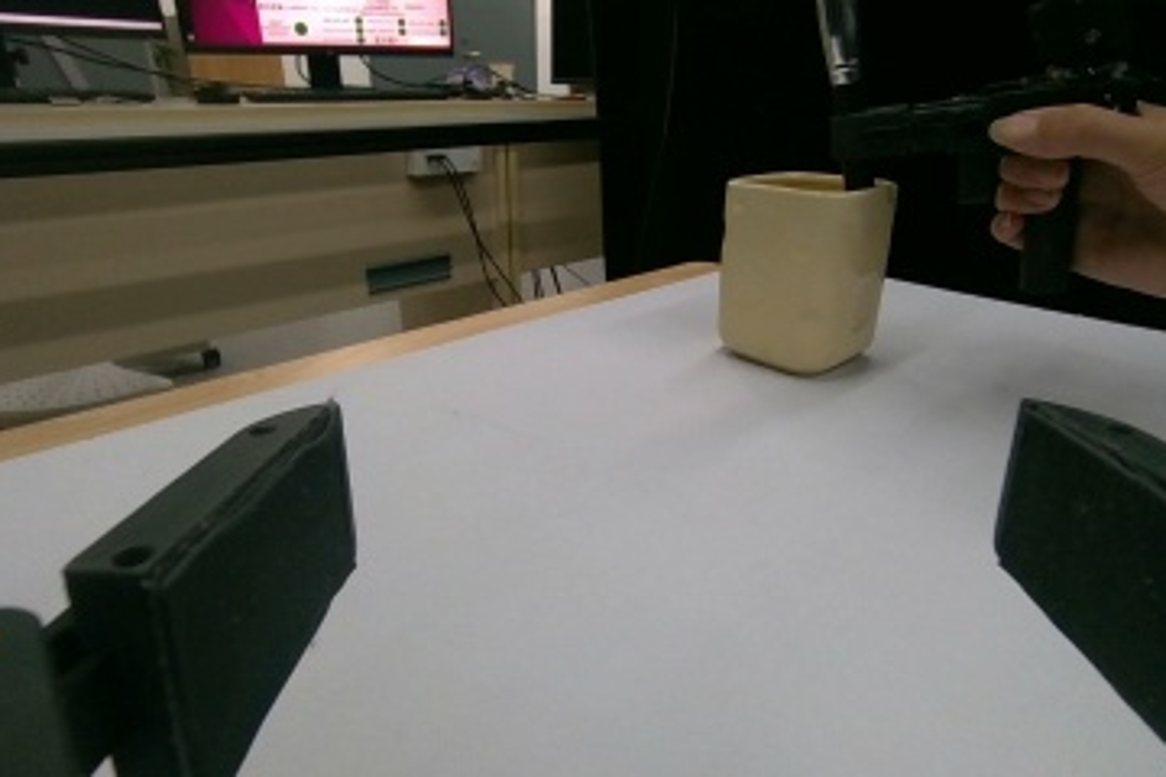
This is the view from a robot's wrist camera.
- How wide is the cup at (808, 231) from the gripper's point of view in centimeters? Roughly is fine. Tell me briefly.
- Roughly 10 centimeters.
